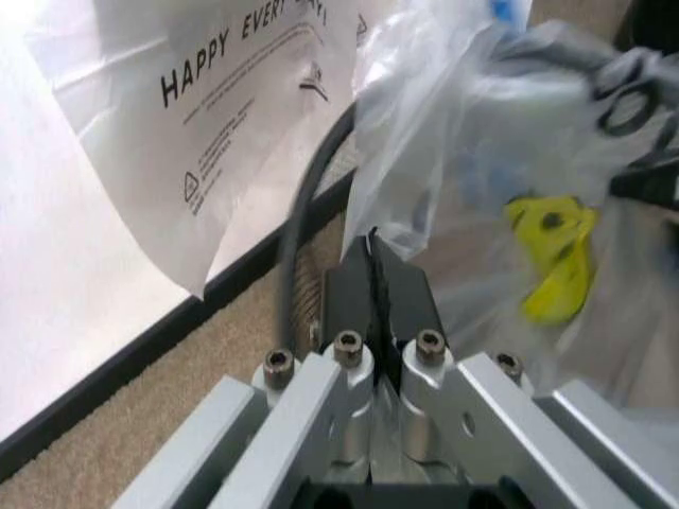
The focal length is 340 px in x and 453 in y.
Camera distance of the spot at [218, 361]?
Approximately 19.7 inches

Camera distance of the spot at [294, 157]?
Approximately 18.4 inches

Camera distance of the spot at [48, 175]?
Approximately 12.2 inches

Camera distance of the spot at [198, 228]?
Approximately 11.0 inches

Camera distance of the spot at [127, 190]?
Approximately 8.5 inches

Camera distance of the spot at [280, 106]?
Approximately 14.2 inches

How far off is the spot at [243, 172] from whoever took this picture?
Approximately 12.9 inches

